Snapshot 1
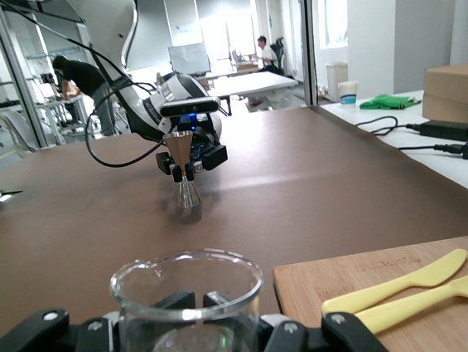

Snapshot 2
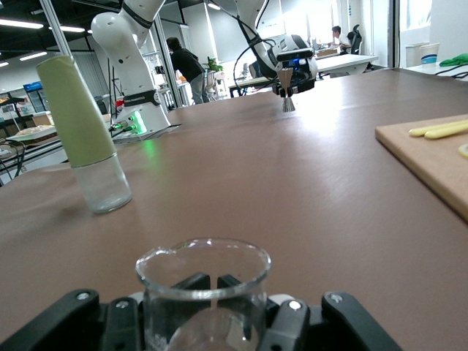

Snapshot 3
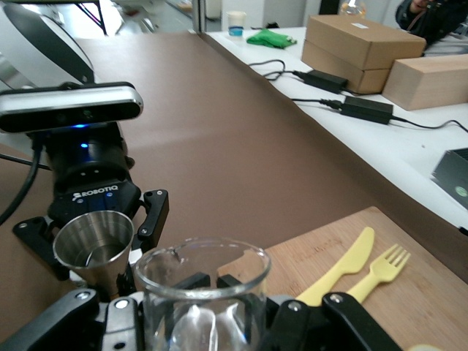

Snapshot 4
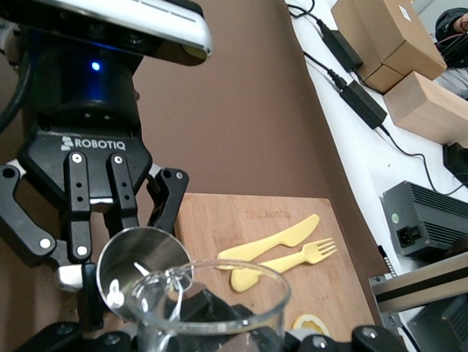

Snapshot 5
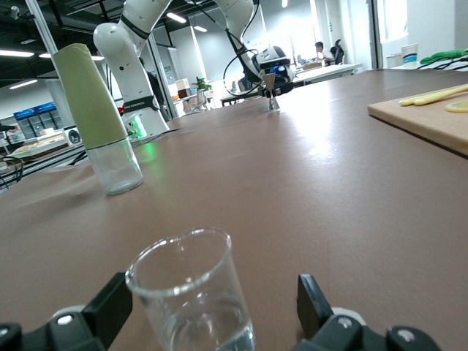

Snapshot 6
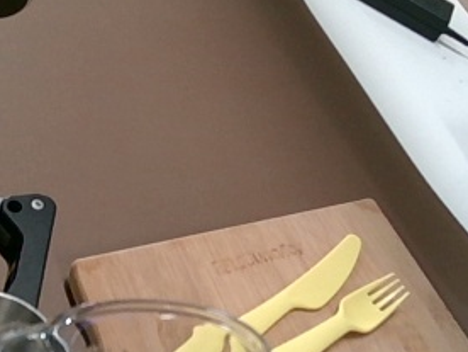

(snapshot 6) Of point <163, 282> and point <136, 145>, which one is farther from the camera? point <136, 145>
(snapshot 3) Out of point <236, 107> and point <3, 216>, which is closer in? point <3, 216>
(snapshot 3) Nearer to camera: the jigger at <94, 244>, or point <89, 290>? point <89, 290>
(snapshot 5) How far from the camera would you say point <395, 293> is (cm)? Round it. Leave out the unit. 15
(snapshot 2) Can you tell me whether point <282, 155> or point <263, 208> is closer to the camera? point <263, 208>
